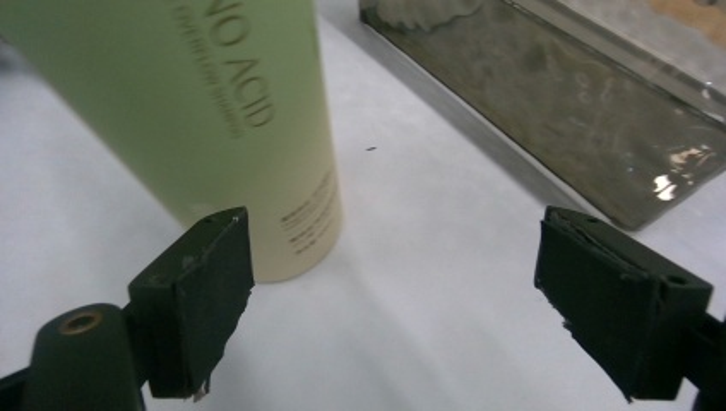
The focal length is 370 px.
### What's the distance between pixel 499,259 and pixel 271,100? (in cm)
The real-world distance between pixel 499,259 and pixel 271,100 is approximately 14.9 cm.

### Pixel 499,259 is how far from the camera? (in cm)
In camera coordinates, pixel 499,259 has a depth of 19.8 cm.

### how far away is pixel 560,237 from pixel 213,36
(in cm)
The straight-line distance between pixel 213,36 and pixel 560,237 is 8.9 cm.

### distance camera pixel 331,321
(in cm)
From where the picture was taken, pixel 331,321 is about 18.4 cm away.

### Quick one: pixel 271,100 or pixel 493,278, which is farther out from the camera?
Comparing how far pixel 493,278 and pixel 271,100 are from the camera, the farther is pixel 493,278.

### Pixel 228,100 is how far from the camera? (in cm)
The camera depth at pixel 228,100 is 9.4 cm.

### Now find how far pixel 331,321 is from pixel 228,100. (in cm)
The actual distance between pixel 228,100 and pixel 331,321 is close to 12.4 cm.

